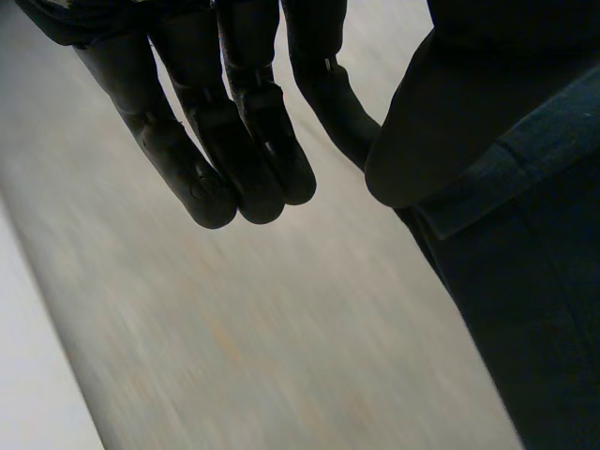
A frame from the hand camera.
Query: What depth would a depth sensor at the camera report for the point at (288, 362)? (in m)
Result: 0.464 meters.
Query: How far does the camera sit from the point at (300, 225)? (in m)
Result: 0.503 meters.
Query: How far back from the lens is the point at (362, 422)? (in m)
Result: 0.437 meters.
Query: depth of the point at (236, 288)
(in m)
Result: 0.495 meters.
